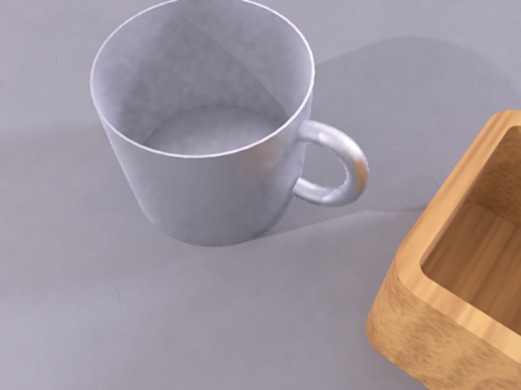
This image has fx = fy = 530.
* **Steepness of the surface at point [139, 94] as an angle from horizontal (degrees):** 89
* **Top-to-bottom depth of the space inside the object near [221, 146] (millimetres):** 75
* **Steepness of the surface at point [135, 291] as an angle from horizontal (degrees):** 0
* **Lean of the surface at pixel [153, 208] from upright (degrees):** 2
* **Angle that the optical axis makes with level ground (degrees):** 58
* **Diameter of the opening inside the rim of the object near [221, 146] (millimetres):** 95
